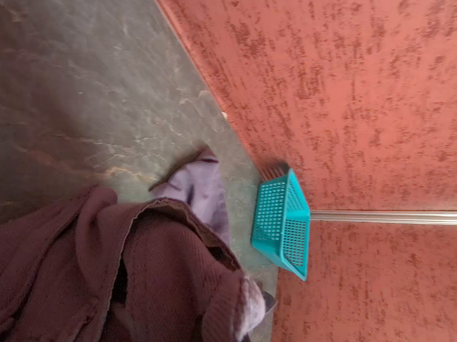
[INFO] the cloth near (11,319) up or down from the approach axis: down
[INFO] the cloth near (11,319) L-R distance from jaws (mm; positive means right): -144
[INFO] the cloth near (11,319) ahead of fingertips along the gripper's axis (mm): 48
